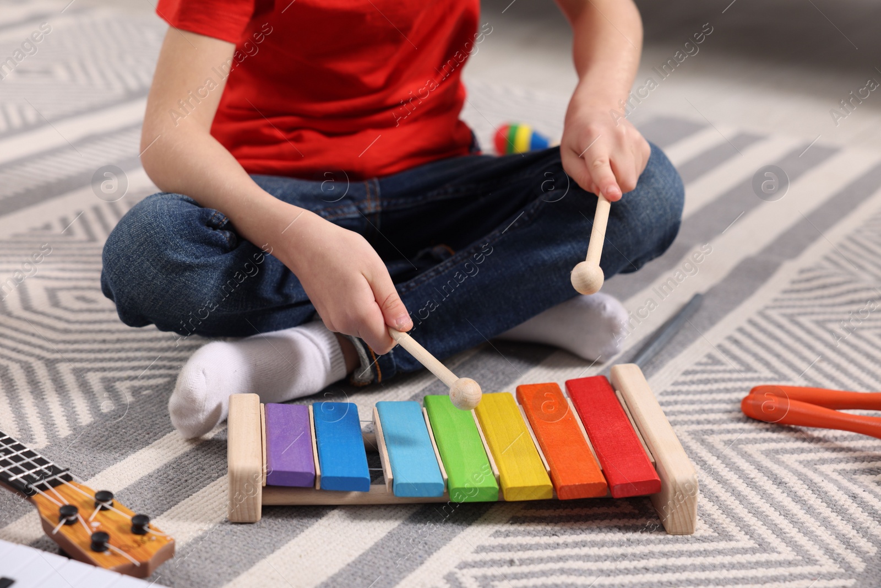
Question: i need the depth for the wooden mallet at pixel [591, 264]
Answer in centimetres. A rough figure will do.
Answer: Close to 82 centimetres.

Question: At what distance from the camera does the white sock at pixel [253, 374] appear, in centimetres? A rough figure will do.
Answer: Approximately 87 centimetres.

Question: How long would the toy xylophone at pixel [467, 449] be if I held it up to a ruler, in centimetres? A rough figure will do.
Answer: It's about 29 centimetres long.

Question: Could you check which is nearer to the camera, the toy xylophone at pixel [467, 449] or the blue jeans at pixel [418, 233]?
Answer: The toy xylophone, by the look of it.

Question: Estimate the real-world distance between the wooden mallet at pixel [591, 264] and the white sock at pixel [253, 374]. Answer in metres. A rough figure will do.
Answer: The distance is about 0.24 metres.

